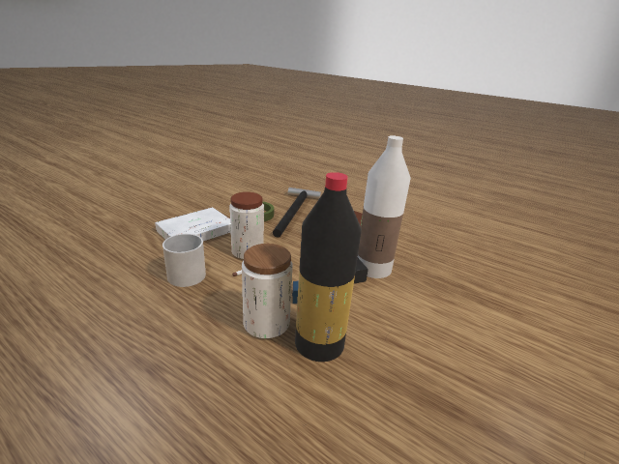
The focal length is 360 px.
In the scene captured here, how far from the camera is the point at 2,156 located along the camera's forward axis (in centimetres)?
140.0

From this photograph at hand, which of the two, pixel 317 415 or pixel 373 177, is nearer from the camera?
pixel 317 415

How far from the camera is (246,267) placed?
0.594m

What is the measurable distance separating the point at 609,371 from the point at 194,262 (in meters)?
0.785

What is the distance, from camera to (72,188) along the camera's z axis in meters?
1.169

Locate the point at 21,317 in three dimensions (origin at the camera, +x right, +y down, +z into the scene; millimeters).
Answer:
(-518, 154, 655)

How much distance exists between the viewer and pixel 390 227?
30.49 inches

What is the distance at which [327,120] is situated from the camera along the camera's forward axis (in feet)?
7.914

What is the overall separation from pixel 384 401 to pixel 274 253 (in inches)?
11.26

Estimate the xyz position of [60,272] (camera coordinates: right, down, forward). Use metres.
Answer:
(-0.534, 0.086, 0.780)

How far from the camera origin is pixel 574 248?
1.024 meters

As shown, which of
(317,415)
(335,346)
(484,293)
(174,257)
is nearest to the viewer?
(317,415)

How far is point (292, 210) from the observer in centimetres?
107.4

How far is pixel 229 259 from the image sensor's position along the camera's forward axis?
865 millimetres

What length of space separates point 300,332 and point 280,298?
0.210 feet

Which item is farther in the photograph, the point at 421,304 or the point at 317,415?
the point at 421,304

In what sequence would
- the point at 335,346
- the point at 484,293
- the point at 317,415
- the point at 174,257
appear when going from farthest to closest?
the point at 484,293, the point at 174,257, the point at 335,346, the point at 317,415

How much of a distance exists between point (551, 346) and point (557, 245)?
0.478m

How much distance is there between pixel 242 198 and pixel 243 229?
7.0 centimetres

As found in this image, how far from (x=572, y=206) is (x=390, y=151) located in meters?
0.982

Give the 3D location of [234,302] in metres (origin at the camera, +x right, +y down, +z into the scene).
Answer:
(-0.150, 0.140, 0.730)

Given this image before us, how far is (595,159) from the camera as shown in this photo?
6.393 ft
